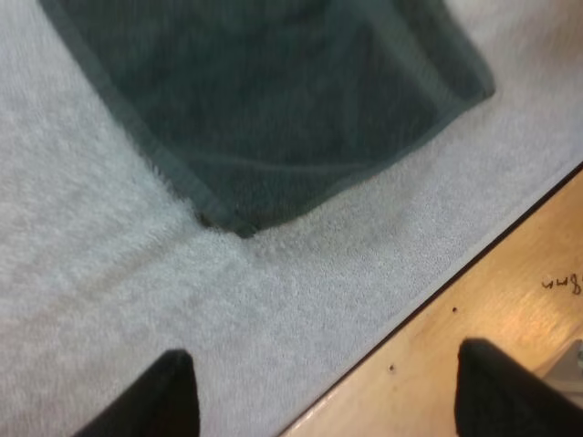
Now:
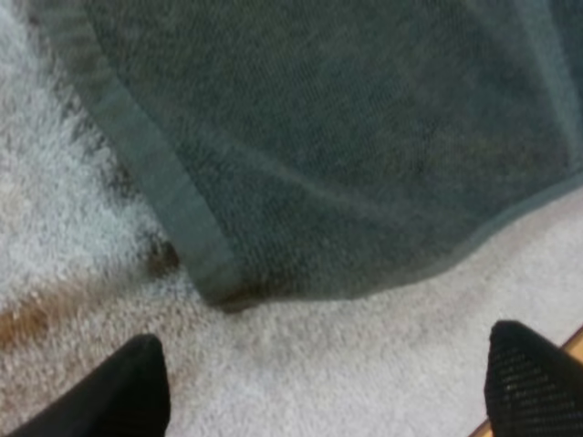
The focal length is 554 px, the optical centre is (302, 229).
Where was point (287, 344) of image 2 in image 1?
[285, 251]
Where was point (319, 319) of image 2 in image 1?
[302, 237]
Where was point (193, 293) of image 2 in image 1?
[228, 231]
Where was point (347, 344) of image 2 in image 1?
[322, 248]
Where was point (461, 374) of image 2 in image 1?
[410, 259]
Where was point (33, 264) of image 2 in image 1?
[153, 228]
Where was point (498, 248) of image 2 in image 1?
[419, 181]
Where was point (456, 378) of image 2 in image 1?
[407, 261]
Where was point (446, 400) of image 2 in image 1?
[402, 275]
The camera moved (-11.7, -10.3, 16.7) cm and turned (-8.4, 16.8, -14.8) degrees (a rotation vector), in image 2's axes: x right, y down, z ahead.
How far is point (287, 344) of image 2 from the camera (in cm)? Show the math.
In image 1: (285, 251)
Lens distortion: small
Corrected for the turn = (285, 251) rotated by (8.4, -16.8, 14.8) degrees = (122, 141)
Shift in y = 141 - 344 = -203 px
Pixels from centre = 141 - 229 = -88 px
Depth = (focal length · move down - pixels from centre · move ahead) / shift = (554 · (-10.3) - (-88) · 16.7) / (-203) = (-5706.2 - (-1469.6)) / (-203) = -4236.6 / (-203) = 20.9 cm
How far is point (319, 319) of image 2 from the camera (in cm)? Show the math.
In image 1: (302, 237)
Lens distortion: small
Corrected for the turn = (302, 237) rotated by (8.4, -16.8, 14.8) degrees = (144, 132)
Shift in y = 132 - 319 = -187 px
Pixels from centre = 132 - 229 = -97 px
Depth = (focal length · move down - pixels from centre · move ahead) / shift = (554 · (-10.3) - (-97) · 16.7) / (-187) = (-5706.2 - (-1619.9)) / (-187) = -4086.3 / (-187) = 21.9 cm
